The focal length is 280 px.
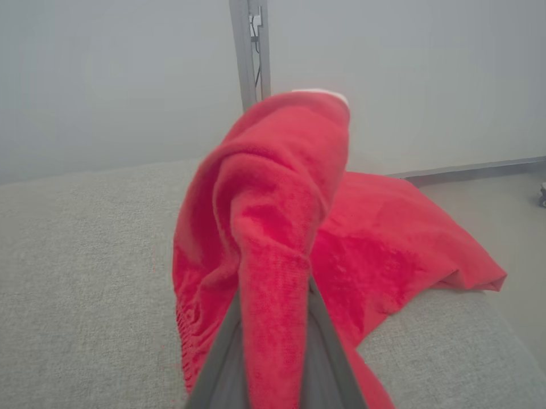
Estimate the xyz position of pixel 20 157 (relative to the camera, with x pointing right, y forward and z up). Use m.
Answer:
(-0.563, 0.610, 0.106)

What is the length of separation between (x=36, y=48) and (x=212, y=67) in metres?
0.32

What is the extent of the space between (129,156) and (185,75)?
0.772ft

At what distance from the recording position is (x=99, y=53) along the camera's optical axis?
51.3cm

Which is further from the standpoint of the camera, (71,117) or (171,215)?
(71,117)

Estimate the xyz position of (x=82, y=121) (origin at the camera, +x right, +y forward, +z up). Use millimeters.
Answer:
(-403, 585, 176)

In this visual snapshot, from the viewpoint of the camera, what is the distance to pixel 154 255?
264 mm

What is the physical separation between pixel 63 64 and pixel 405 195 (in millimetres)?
627

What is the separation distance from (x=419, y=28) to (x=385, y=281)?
580mm

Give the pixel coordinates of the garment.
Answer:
(273, 187)

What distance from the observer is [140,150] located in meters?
0.65

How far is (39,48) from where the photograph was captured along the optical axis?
488 millimetres

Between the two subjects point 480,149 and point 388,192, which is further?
point 480,149

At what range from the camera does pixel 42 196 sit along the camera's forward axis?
360 mm

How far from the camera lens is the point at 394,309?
21.7 centimetres

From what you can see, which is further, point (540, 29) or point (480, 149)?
point (480, 149)

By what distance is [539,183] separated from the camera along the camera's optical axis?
0.93 metres

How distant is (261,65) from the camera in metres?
0.58
